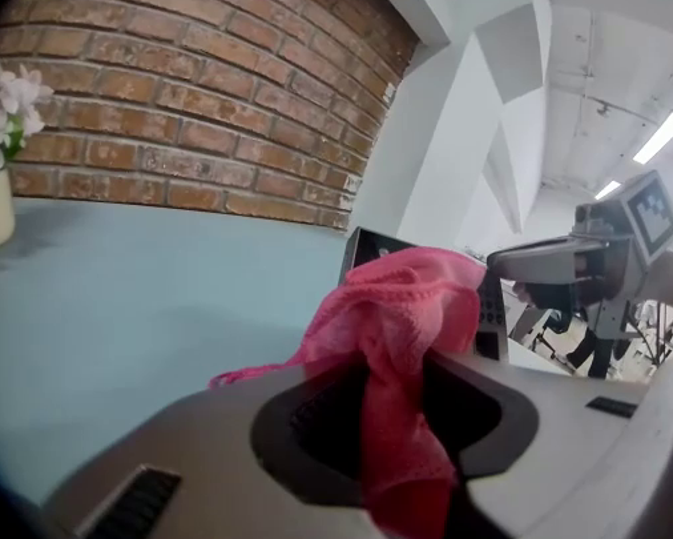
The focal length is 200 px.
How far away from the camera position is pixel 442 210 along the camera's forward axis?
0.561 m

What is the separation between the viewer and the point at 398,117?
464 millimetres

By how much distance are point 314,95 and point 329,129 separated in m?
0.091

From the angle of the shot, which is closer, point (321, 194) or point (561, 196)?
point (321, 194)

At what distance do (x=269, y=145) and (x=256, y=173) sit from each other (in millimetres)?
67

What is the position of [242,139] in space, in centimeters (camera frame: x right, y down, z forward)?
(-20.1, -25.6, 35.4)

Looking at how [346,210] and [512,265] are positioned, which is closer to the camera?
[512,265]

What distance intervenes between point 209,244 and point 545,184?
5625 mm

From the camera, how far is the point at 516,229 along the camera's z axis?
280.2 centimetres

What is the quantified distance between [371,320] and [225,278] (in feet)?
0.649

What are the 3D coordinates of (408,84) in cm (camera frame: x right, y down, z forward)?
(18.7, -54.8, 42.5)

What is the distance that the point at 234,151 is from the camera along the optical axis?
35.9 centimetres

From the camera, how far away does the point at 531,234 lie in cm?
306.8

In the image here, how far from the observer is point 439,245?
65.3cm

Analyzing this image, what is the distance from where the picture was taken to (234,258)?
270 mm

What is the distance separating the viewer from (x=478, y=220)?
1333 mm

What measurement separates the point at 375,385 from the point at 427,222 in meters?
0.558

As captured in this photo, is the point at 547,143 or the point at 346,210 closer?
the point at 346,210

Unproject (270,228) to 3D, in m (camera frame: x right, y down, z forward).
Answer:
(-0.143, -0.086, 0.427)

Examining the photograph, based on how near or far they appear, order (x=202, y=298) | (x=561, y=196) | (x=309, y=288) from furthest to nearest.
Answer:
(x=561, y=196) > (x=309, y=288) > (x=202, y=298)

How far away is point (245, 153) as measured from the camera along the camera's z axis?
0.374m

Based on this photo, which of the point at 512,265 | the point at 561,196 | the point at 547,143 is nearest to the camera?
the point at 512,265

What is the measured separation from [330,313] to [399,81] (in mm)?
707
